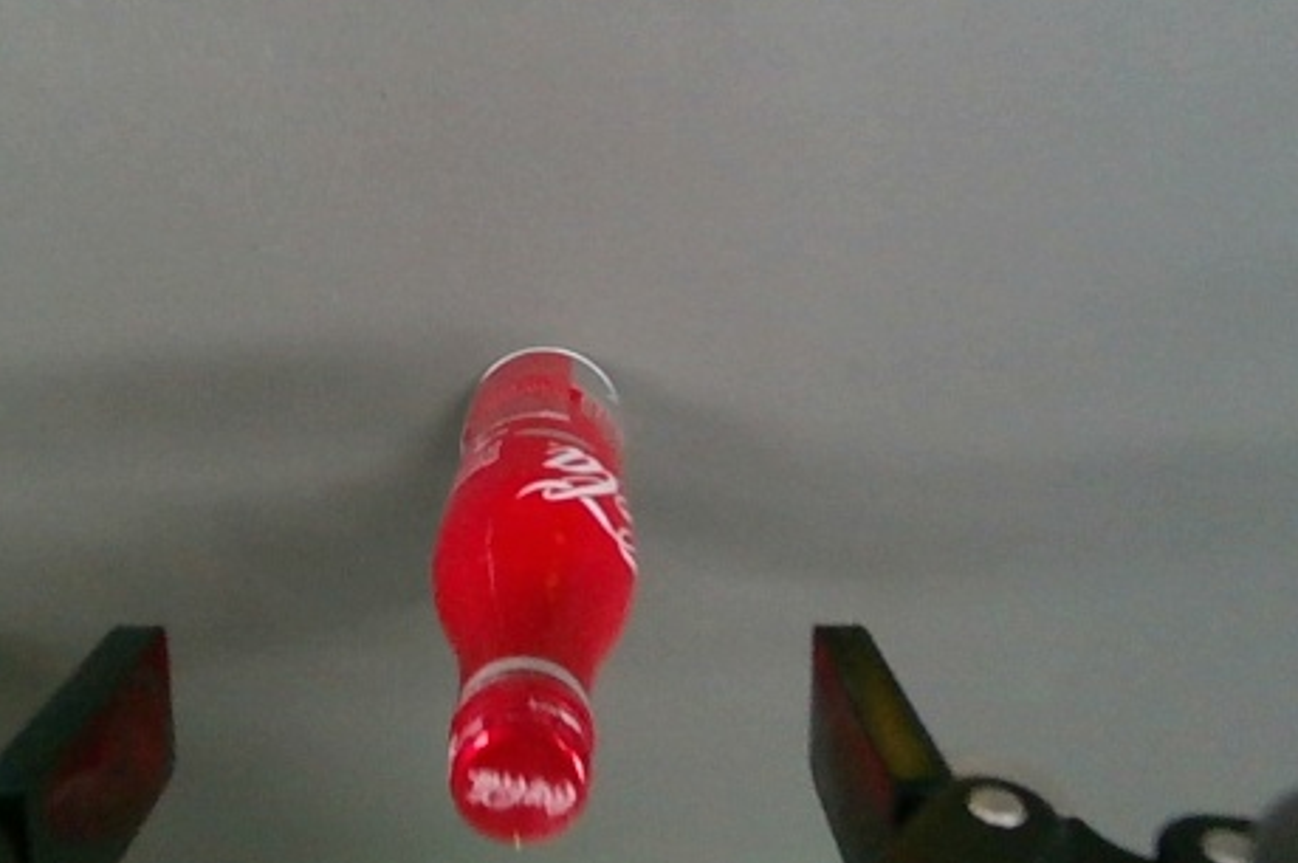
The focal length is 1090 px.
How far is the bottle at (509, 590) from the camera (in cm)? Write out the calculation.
Real size ≈ 4.3 cm
Endpoints: (432, 573), (625, 616)
Size in pixels = √((625 − 432)² + (616 − 573)²) = 198 px
Distance from the camera = focal length × real size ÷ size in pixels = 1090 × 4.3 ÷ 198 = 23.7 cm
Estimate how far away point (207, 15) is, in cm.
34.7
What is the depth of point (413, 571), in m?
0.394
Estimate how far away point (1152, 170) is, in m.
0.363
